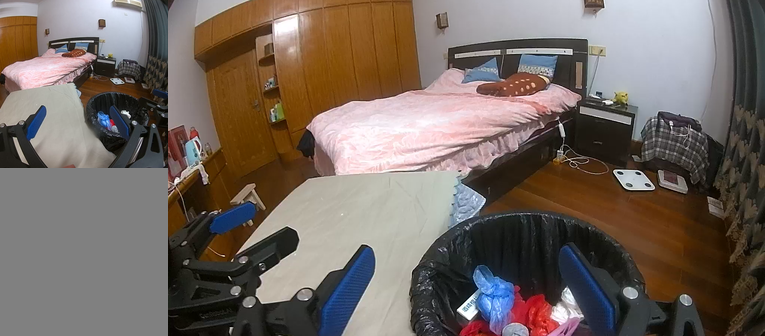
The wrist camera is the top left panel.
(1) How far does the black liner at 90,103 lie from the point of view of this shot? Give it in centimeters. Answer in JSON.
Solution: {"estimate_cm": 39.3}
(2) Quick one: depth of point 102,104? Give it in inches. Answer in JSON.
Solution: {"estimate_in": 18.8}
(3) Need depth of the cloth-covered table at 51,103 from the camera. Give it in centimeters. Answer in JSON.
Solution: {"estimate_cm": 41.6}
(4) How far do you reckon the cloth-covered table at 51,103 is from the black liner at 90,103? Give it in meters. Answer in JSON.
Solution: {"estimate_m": 0.217}
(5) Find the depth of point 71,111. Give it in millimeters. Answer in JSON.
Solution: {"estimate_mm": 376}
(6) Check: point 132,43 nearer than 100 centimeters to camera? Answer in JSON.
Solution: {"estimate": false}
